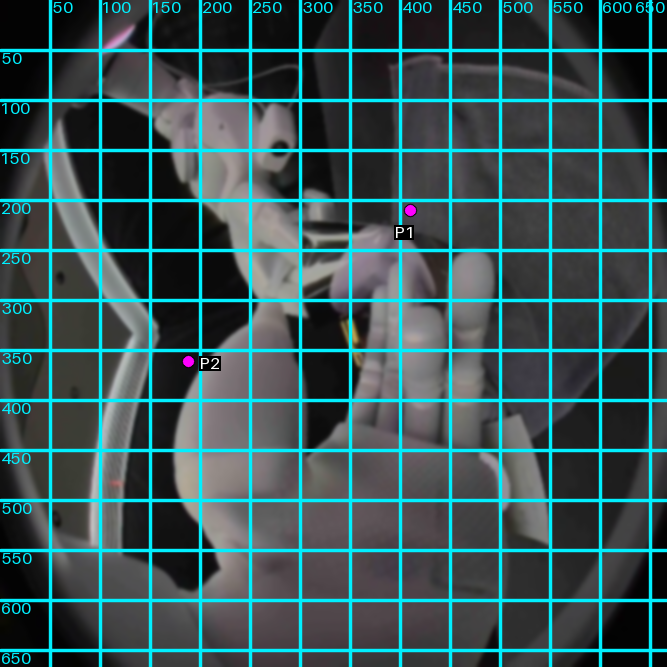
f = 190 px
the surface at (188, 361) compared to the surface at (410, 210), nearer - the surface at (410, 210)
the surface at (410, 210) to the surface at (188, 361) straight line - 136.2 cm
